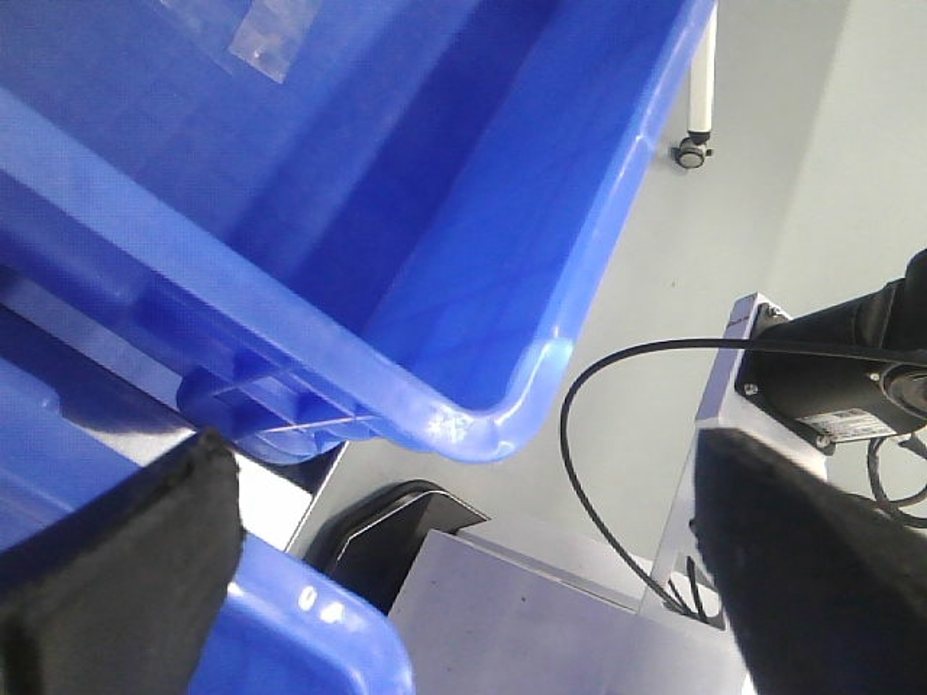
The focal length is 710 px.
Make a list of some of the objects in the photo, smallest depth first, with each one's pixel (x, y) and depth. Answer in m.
blue plastic bin: [281, 627]; 0.167 m
blue plastic bin: [310, 226]; 0.364 m
caster wheel: [690, 155]; 1.678 m

